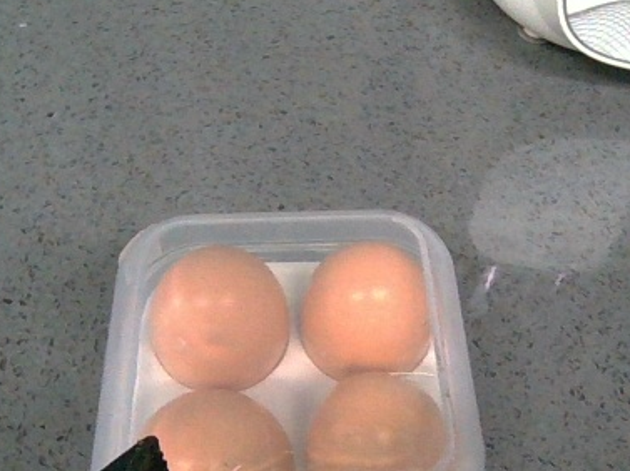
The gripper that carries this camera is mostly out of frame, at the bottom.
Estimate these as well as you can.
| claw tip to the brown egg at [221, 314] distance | 0.097 m |
